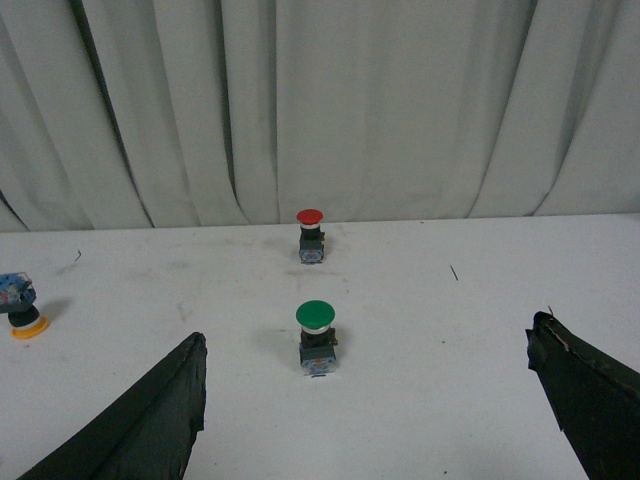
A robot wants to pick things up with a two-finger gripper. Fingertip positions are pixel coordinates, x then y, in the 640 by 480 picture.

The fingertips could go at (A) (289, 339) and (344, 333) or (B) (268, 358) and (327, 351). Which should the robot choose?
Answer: A

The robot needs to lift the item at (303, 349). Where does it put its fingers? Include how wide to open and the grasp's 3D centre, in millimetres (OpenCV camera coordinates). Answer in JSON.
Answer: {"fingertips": [[287, 336], [346, 333]], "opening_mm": 59, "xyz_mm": [-4, 92, 406]}

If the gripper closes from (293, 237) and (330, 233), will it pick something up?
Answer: Yes

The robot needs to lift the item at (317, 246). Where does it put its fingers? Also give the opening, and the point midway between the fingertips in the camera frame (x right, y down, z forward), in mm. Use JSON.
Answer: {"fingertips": [[291, 234], [330, 232]], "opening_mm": 57, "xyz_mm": [-14, -17, 589]}

